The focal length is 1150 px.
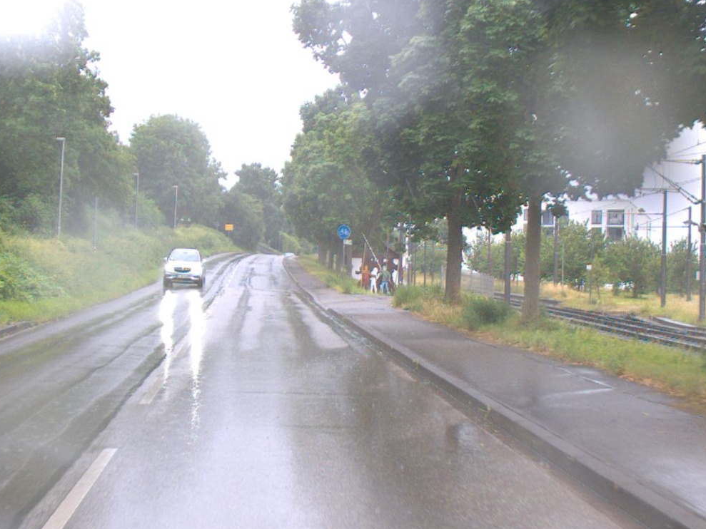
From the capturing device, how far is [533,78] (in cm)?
2290

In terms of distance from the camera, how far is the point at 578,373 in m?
14.6

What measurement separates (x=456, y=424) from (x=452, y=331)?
38.1 ft

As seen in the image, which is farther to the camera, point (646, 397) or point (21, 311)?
point (21, 311)

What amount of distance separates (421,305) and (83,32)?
111ft

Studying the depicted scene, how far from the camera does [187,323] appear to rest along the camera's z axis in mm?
52358

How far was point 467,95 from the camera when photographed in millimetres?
23611

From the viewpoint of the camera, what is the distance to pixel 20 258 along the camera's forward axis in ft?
111

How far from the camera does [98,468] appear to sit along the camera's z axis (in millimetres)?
8572

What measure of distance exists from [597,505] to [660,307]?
62.3 m

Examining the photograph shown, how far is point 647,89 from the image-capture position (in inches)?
541

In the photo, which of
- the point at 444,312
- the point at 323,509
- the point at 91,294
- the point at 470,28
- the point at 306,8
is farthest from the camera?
the point at 91,294

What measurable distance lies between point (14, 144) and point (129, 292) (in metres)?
16.0

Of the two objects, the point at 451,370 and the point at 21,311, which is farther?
the point at 21,311

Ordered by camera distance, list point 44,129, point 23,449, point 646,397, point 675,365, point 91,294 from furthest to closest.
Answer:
point 44,129, point 91,294, point 675,365, point 646,397, point 23,449

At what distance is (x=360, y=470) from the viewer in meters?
8.70

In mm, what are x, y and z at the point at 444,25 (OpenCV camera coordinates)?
(1900, -4746, 24101)

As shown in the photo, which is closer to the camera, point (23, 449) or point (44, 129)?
point (23, 449)

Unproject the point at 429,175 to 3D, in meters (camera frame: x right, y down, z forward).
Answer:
(2.00, -2.23, 30.39)

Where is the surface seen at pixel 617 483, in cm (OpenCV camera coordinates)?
(178, 141, 791)

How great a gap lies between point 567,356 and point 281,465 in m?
8.60

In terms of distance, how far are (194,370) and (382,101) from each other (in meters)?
15.6

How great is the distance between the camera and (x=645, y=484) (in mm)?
7653
